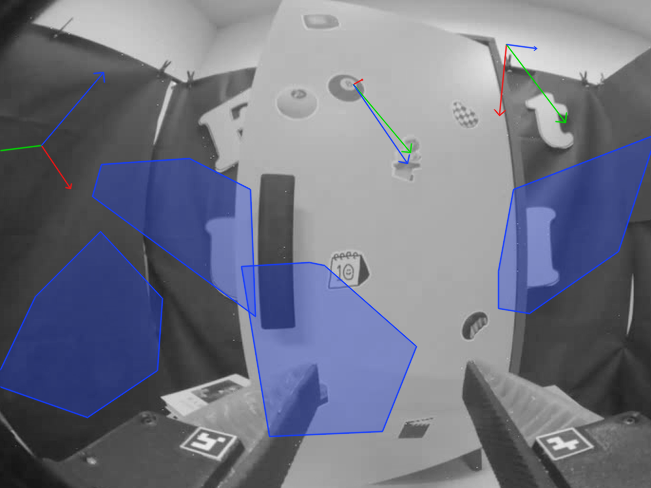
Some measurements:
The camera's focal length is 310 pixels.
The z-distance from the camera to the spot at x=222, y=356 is 88.2 centimetres.
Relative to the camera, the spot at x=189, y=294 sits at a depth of 89.8 centimetres.
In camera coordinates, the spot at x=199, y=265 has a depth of 91.8 centimetres.
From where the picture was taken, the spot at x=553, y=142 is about 79.0 centimetres away.
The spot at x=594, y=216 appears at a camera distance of 74.2 centimetres.
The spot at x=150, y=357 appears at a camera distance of 83.8 centimetres.
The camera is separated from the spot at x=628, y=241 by 68.1 centimetres.
